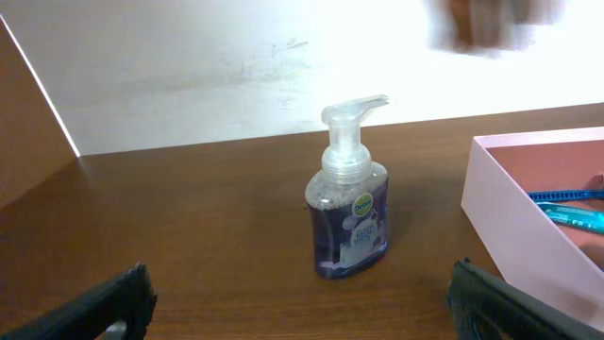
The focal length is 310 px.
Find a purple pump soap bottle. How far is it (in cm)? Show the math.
Location: (349, 204)
Edges: (306, 187), (387, 187)
Size in the image = 387 - 306 = 81 px
Actual size ~ 7.2 cm
Depth = focal length * actual size / size in the image = 310 * 7.2 / 81 = 27.6 cm
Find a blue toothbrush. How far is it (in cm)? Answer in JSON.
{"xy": [566, 196], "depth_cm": 34.0}
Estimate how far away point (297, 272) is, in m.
0.32
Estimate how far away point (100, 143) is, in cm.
67.3
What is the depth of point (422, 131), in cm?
56.9
